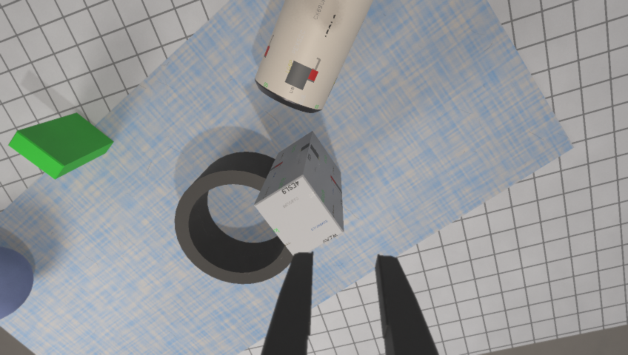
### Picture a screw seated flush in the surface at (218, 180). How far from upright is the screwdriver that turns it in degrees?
0 degrees.

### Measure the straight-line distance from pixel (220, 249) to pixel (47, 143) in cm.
14.8 cm.

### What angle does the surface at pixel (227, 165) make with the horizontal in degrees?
90 degrees.

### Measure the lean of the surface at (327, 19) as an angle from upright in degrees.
79 degrees.

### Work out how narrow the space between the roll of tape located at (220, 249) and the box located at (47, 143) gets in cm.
7.7 cm.

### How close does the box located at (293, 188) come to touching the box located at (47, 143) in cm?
13.9 cm.

